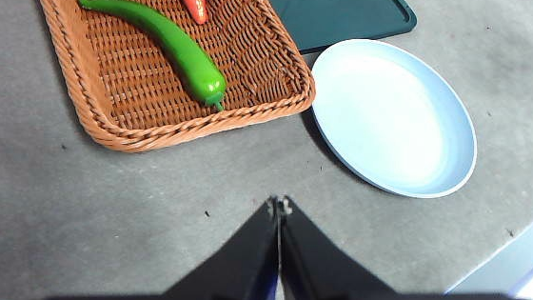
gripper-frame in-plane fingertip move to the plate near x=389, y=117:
Right: 12.1 centimeters / down: 8.8 centimeters
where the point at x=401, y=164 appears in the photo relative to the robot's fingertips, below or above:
Above
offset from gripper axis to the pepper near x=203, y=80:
Left: 6.4 centimeters / down: 2.2 centimeters
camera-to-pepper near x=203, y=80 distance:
36.3 centimeters
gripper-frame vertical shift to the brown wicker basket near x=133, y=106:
Down: 4.2 centimeters
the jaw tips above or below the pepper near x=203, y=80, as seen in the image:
Below
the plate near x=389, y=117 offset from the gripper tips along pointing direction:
33.1 centimeters
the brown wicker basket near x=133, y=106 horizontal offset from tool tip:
Left: 12.2 centimeters
